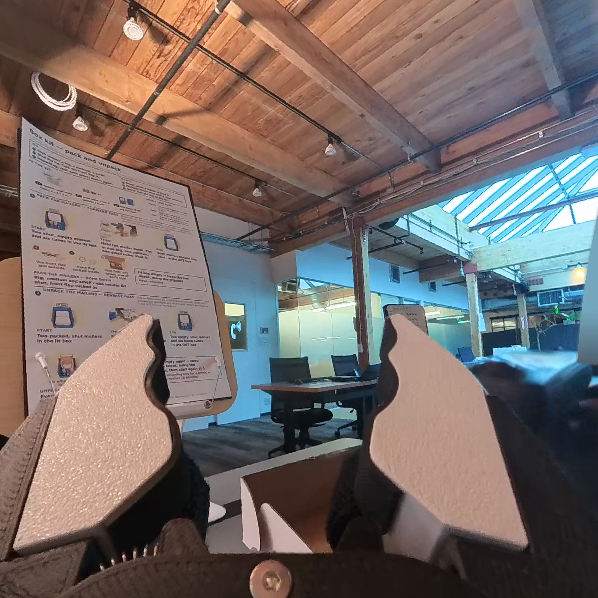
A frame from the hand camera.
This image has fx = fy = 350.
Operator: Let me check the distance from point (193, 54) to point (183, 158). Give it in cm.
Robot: 147.5cm
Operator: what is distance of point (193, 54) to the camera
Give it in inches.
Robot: 121.2in
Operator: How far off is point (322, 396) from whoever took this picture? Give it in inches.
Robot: 107.4in
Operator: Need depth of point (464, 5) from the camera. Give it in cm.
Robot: 295.0cm
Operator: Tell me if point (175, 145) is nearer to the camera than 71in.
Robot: No
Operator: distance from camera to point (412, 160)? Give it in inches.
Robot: 165.4in
